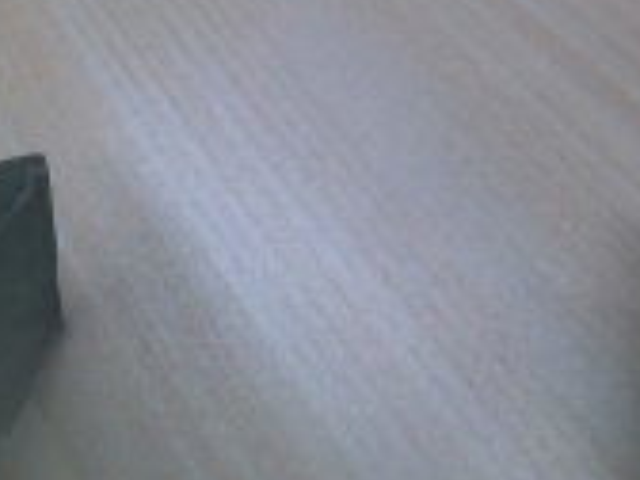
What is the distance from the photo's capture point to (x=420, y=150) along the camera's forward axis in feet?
0.377

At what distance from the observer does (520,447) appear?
9.9 centimetres

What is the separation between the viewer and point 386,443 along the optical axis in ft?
0.326

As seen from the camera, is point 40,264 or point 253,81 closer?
point 40,264

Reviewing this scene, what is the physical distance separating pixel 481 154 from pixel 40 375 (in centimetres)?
6.4

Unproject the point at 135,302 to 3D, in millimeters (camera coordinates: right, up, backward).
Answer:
(-23, -8, -106)

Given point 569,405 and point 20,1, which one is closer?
point 569,405

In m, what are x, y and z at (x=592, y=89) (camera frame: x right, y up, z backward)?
(0.039, 0.022, -0.119)

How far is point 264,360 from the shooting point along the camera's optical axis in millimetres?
103

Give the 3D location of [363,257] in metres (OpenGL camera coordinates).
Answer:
(0.006, -0.002, -0.108)

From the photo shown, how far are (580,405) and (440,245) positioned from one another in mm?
26

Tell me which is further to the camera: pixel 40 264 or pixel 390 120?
pixel 390 120

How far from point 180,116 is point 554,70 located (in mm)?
55

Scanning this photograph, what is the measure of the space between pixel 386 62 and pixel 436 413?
51 mm

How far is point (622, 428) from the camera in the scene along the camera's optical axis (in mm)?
100

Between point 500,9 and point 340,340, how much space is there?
0.058 m

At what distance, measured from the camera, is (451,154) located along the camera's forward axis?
11.5 centimetres

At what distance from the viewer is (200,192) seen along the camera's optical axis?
0.112 m

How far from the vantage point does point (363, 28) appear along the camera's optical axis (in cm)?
12.3

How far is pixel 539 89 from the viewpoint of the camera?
11.9 cm
